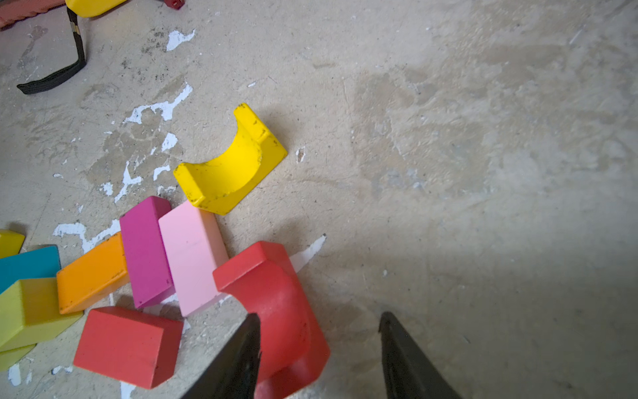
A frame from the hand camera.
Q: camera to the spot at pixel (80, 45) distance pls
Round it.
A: 9in.
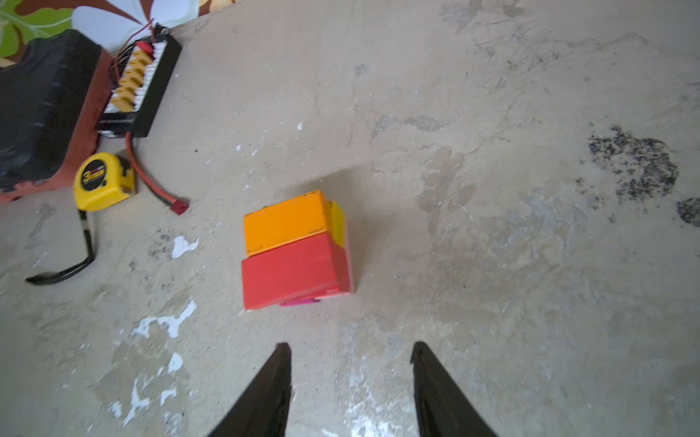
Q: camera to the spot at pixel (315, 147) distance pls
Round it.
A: 10in.
